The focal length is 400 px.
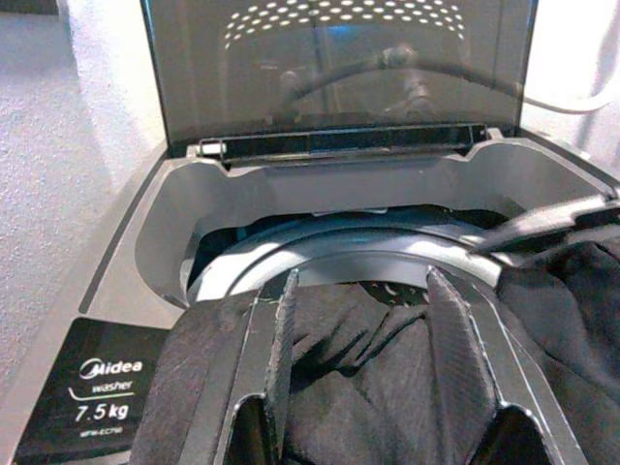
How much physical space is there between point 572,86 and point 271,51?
537 mm

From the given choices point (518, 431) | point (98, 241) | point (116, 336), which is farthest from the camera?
point (98, 241)

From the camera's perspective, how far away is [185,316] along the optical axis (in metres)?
0.17

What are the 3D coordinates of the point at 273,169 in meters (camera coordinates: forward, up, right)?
(0.440, 0.072, -0.046)

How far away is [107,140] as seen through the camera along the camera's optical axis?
2.013 ft

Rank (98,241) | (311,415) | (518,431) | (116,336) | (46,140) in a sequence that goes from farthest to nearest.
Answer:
(46,140) > (98,241) > (116,336) > (311,415) > (518,431)

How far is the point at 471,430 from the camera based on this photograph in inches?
2.85

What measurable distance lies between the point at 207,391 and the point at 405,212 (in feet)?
1.56

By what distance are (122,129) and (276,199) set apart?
32.3 centimetres

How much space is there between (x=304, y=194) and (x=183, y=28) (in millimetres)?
212

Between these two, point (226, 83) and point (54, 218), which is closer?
point (226, 83)

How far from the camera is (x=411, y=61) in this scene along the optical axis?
44.0cm

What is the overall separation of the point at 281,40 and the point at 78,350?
350 millimetres

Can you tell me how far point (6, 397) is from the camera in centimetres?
18.5

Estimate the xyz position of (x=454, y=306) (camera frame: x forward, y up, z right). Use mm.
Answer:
(86, -16, 31)

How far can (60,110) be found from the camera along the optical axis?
0.51 metres

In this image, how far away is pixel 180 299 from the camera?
11.43 inches

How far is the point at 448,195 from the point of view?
470 mm

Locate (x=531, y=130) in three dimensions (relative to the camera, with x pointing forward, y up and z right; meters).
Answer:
(0.462, 0.122, 0.256)

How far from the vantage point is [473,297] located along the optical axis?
8.7 cm

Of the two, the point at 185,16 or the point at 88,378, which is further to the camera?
the point at 185,16

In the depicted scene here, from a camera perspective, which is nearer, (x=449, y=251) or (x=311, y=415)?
(x=311, y=415)

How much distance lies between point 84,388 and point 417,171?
0.39 meters
